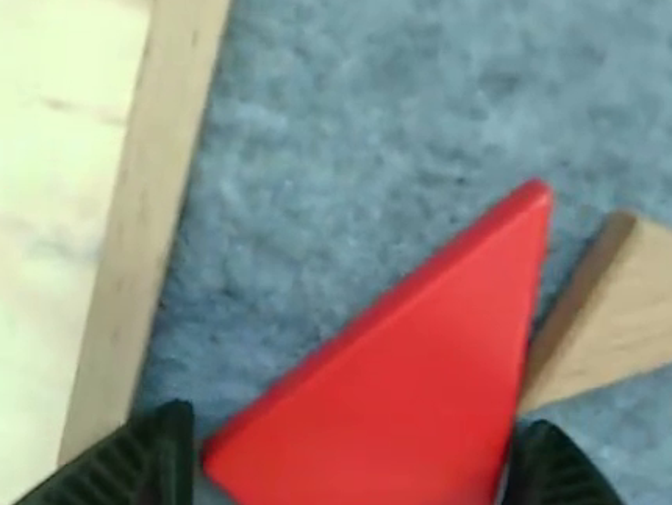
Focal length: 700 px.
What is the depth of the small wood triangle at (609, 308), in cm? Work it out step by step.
Actual size ≈ 1.9 cm
Edges: (590, 249), (632, 375)
Size in the image = sqrt((632 - 590)^2 + (375 - 249)^2) = 133 px
Distance = focal length * actual size / size in the image = 700 * 1.9 / 133 = 10.0 cm
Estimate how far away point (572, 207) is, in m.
0.11
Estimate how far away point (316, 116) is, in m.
0.10
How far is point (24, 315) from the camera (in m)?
0.11
